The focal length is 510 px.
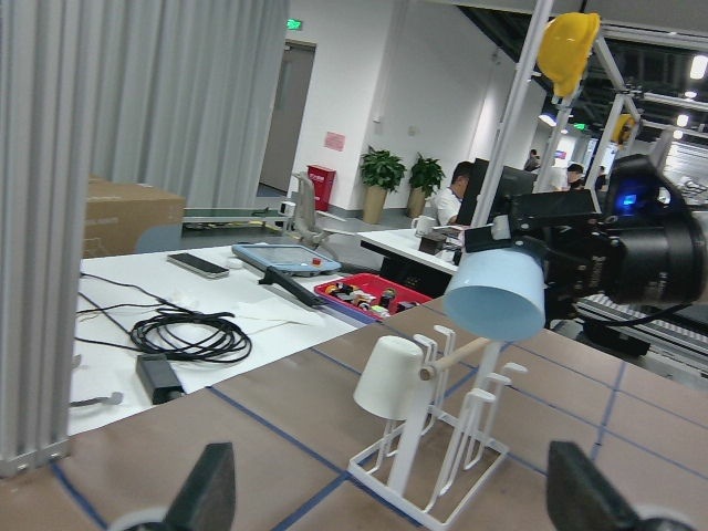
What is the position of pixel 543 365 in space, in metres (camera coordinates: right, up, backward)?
(0.411, -0.216, -1.129)

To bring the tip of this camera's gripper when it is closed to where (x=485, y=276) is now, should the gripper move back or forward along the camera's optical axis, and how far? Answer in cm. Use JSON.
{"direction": "forward", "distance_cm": 26.9}

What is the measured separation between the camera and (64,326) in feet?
1.575

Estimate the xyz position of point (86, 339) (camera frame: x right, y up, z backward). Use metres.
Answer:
(-0.478, -0.127, -0.909)

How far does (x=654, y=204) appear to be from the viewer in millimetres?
451

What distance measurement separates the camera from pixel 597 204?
417 millimetres

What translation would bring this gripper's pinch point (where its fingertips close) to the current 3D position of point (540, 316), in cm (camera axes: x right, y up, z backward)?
(14.1, 1.6, -26.8)

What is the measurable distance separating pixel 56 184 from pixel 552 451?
0.432 metres

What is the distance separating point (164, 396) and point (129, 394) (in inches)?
2.15

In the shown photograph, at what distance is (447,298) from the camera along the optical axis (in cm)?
46.2

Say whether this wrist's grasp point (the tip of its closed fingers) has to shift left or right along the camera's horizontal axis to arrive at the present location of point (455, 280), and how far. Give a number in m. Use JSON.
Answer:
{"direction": "right", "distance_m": 0.076}

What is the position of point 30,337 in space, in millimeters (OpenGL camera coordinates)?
(-288, -62, -451)

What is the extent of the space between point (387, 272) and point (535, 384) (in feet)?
4.444

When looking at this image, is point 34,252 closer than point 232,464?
No

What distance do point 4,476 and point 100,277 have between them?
759 millimetres

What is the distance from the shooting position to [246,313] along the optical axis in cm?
118.4

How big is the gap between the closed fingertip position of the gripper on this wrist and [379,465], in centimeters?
52.3

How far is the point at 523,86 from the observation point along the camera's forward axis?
4.157 ft

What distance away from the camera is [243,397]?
720 millimetres

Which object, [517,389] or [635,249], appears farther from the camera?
[517,389]

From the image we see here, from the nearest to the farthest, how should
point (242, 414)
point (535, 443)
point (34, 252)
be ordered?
point (34, 252) < point (242, 414) < point (535, 443)

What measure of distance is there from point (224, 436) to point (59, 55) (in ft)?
1.456

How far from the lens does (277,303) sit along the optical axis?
4.207ft

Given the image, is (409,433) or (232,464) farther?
(409,433)

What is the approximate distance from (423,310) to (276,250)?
0.553 m

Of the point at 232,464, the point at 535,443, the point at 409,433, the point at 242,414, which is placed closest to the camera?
the point at 232,464

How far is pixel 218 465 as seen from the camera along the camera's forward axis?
0.424ft
